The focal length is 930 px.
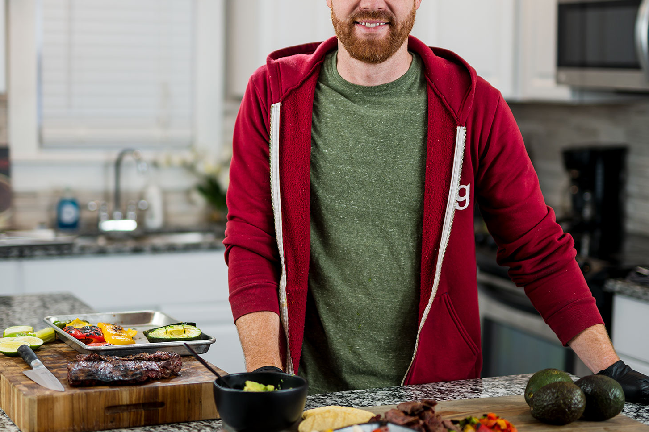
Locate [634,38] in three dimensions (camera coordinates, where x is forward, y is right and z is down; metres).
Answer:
(3.09, 1.05, -0.60)

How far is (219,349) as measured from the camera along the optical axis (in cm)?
355

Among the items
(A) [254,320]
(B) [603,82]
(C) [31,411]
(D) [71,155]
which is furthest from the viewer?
(D) [71,155]

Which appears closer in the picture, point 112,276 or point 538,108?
point 112,276

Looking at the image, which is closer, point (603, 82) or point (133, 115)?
point (603, 82)

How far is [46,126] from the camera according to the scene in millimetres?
3986

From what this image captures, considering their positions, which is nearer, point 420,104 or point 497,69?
point 420,104

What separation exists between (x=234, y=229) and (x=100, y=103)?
7.95 ft

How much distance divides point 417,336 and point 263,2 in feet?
7.23

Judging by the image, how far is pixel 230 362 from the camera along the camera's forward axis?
3.59 m

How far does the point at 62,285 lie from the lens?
11.4 ft

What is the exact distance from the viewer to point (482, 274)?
3636 millimetres

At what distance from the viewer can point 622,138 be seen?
3.80 m

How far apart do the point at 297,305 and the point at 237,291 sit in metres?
0.15

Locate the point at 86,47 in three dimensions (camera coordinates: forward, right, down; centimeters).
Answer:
(399, -101, -72)

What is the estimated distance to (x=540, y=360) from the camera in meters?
3.32

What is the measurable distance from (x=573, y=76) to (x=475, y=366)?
1.91m

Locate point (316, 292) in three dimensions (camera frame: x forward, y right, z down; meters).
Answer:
(1.87, -0.02, 0.15)

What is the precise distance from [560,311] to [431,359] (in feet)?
0.93

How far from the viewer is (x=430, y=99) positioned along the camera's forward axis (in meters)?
1.86

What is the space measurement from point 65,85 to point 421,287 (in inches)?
103

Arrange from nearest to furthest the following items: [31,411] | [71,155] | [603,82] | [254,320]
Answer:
1. [31,411]
2. [254,320]
3. [603,82]
4. [71,155]

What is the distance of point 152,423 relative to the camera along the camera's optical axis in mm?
1421
